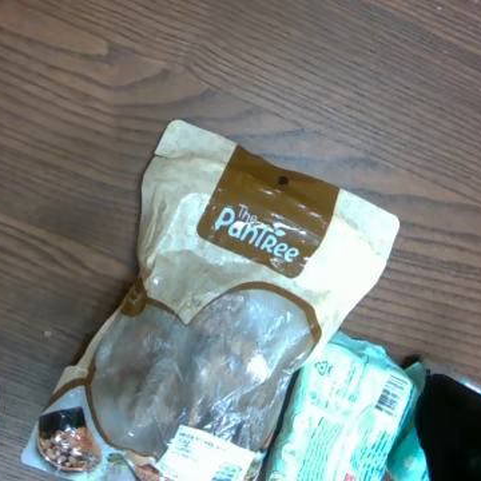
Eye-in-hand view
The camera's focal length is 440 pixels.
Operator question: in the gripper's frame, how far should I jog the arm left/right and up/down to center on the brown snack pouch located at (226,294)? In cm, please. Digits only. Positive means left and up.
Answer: [-1.5, -6.2]
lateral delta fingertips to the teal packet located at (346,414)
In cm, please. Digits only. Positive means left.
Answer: -9.2
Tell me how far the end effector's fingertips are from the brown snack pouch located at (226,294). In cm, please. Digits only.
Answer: 15.1
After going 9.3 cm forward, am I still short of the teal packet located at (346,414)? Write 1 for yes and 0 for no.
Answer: 1
